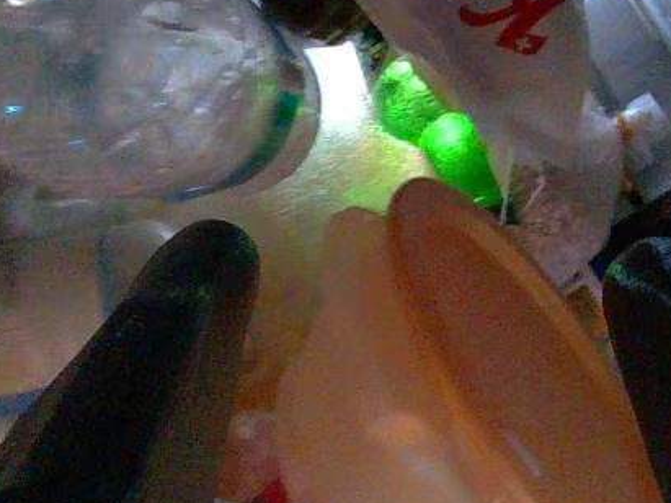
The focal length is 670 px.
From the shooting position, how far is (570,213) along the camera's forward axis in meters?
0.38

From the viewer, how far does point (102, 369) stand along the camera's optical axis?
6.7 centimetres

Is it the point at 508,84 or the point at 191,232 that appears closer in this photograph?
the point at 191,232

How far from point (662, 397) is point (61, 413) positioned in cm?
7.1

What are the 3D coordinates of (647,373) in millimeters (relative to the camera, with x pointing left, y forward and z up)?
(-43, 88, -17)

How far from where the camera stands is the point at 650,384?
8.7cm

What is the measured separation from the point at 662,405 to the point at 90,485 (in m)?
0.07

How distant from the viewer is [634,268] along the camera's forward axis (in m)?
0.09

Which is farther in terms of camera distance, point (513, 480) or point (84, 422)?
point (513, 480)

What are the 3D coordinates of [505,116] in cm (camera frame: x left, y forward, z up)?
(-7.9, 30.4, 6.3)

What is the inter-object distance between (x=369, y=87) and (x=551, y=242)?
0.531ft

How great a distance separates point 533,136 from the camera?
1.020 ft

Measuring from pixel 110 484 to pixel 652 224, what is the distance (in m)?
0.48

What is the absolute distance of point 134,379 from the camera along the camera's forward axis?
0.07m

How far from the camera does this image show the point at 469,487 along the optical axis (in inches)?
5.35

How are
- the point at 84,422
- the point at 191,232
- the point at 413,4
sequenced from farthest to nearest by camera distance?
the point at 413,4, the point at 191,232, the point at 84,422

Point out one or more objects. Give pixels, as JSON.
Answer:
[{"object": "orange-lidded tub", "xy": [498, 433]}, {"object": "clear plastic bottle", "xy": [103, 41]}]

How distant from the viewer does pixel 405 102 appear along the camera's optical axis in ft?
1.39
